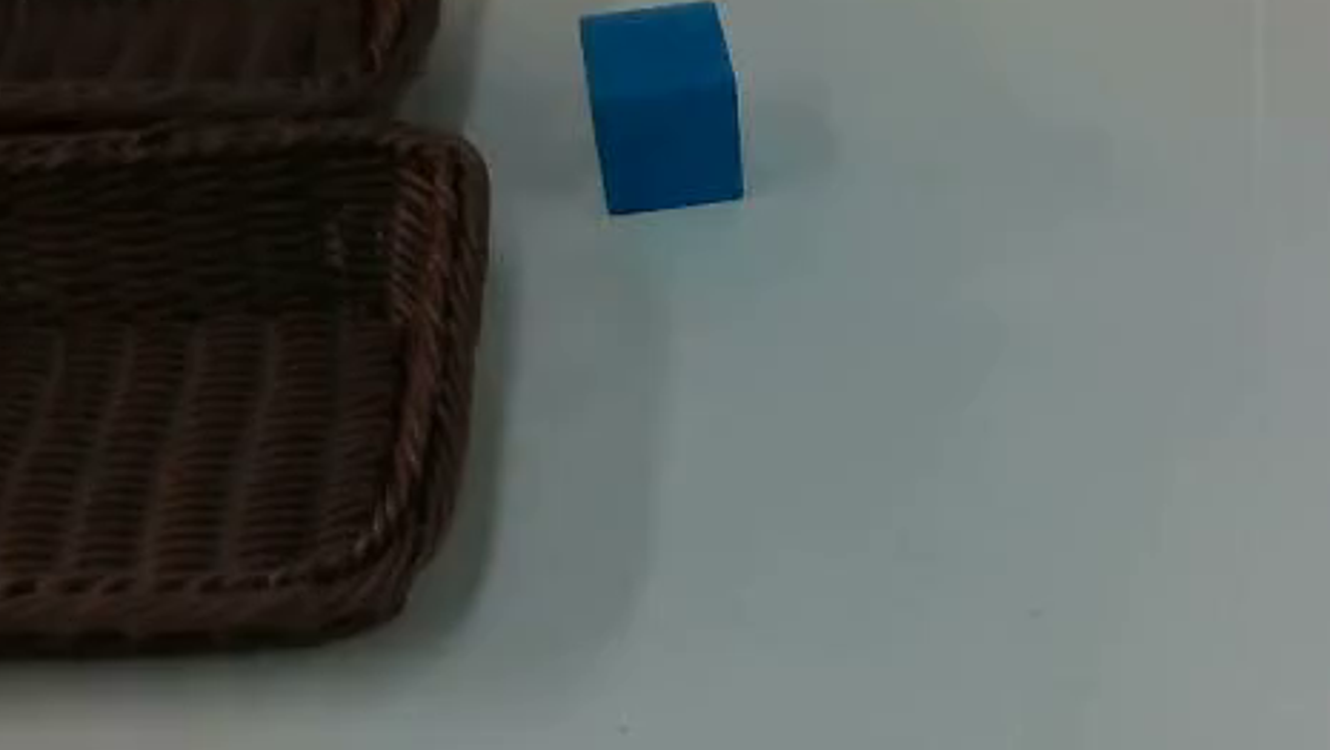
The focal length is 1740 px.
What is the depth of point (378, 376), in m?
0.548
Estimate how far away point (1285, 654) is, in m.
0.481
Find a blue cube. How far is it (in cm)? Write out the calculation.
Location: (662, 107)
Opposite edges: (651, 6), (677, 208)
Apparent size = √((677 - 651)² + (208 - 6)²) = 204 px
Real size ≈ 6.8 cm
Depth = focal length × real size / apparent size = 1740 × 6.8 / 204 = 58.0 cm
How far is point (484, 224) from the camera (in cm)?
51.9
